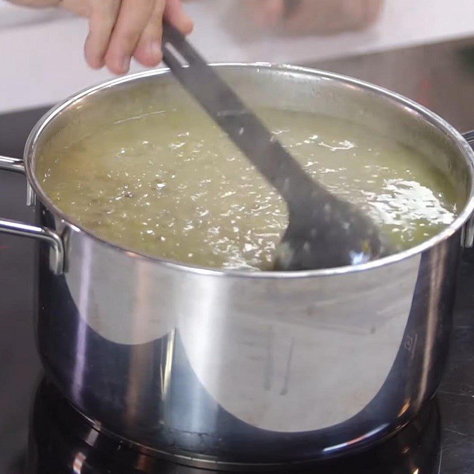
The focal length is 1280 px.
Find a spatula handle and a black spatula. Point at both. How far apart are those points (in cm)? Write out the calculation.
Spatula handle: at (236, 118), depth ≈ 74.6 cm
Black spatula: at (301, 195), depth ≈ 70.1 cm
Difference across the image ≈ 5.9 cm
Depth difference = 74.6 - 70.1 = 4.5 cm
Total distance = sqrt(difference across the image^2 + depth difference^2) = sqrt(5.9^2 + 4.5^2) = 7.4 cm
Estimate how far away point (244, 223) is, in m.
0.712
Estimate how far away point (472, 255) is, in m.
0.817
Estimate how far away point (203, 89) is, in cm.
74.7
